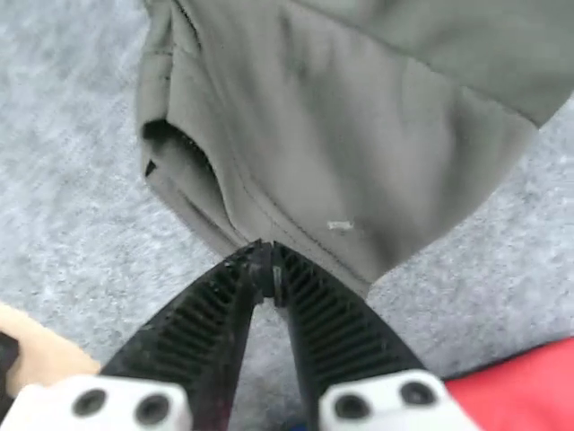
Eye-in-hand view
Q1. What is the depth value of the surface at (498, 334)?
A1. That's 0.196 meters.

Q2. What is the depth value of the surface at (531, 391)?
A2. That's 0.188 meters.

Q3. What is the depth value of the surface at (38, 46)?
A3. That's 0.125 meters.

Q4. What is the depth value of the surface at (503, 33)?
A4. That's 0.149 meters.

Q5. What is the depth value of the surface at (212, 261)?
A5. That's 0.157 meters.

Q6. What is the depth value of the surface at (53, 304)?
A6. That's 0.151 meters.

